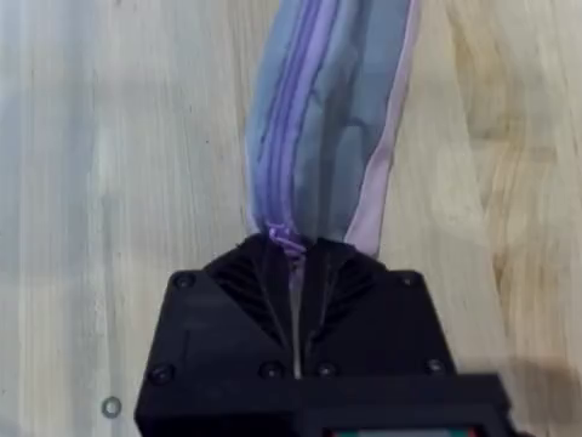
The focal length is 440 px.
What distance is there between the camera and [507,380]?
0.235m

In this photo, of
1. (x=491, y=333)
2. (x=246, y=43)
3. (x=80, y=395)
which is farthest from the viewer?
(x=246, y=43)

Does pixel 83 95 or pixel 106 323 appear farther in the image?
pixel 83 95

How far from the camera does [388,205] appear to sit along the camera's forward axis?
25.8 cm

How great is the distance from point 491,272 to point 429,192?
0.182 ft

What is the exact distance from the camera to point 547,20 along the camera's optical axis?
0.867ft

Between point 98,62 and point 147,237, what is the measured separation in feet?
0.408

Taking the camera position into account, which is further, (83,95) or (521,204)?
(83,95)

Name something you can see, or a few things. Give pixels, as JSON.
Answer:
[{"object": "bag", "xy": [324, 109]}]

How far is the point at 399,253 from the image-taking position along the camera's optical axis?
0.828ft

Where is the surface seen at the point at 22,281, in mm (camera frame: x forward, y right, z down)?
(277, -167, 39)

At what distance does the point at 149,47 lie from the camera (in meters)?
0.292

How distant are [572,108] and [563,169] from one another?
37 mm

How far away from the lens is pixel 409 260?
0.824 feet

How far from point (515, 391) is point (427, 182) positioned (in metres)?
0.121

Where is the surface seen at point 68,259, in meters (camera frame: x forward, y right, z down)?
(0.276, -0.138, 0.025)

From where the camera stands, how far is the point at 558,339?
0.772 feet

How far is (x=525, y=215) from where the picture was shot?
24.7 centimetres
